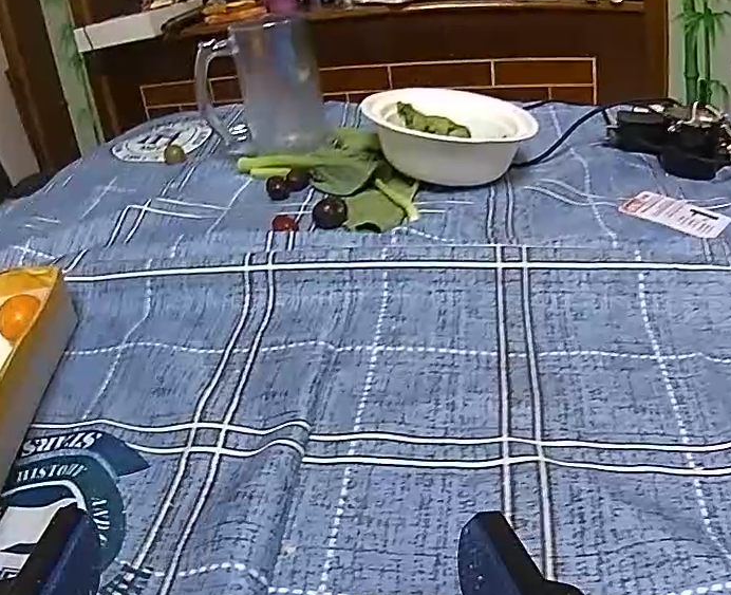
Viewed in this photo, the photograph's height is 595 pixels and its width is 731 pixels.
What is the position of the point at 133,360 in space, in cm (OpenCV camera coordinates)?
(-13.5, 3.6, 36.1)

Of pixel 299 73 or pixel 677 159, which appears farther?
pixel 299 73

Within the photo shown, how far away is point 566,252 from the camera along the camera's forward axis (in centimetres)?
40.3

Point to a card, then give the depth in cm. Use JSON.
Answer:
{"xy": [675, 211], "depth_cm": 48.0}

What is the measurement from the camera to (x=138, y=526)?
0.253 meters

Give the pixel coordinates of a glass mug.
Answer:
(272, 85)

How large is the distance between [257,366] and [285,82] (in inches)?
13.40

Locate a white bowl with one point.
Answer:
(451, 137)

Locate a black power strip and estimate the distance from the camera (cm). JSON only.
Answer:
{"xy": [689, 137], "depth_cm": 52.0}

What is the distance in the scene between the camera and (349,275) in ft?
1.340

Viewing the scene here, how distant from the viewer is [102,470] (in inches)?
10.88

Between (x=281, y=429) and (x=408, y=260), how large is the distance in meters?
0.162

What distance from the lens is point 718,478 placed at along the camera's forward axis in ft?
0.813

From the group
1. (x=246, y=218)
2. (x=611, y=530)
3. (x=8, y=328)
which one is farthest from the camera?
(x=246, y=218)

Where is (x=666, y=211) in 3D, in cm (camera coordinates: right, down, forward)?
(24.2, -7.1, 47.8)

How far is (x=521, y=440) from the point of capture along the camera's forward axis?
0.282 m

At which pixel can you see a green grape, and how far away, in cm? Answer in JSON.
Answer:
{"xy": [173, 153], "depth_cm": 68.3}

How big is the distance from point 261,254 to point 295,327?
0.079 meters

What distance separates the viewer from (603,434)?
0.281 meters

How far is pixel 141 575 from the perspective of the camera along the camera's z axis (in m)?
0.229

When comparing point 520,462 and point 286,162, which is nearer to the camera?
point 520,462

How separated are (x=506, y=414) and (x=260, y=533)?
0.422 feet
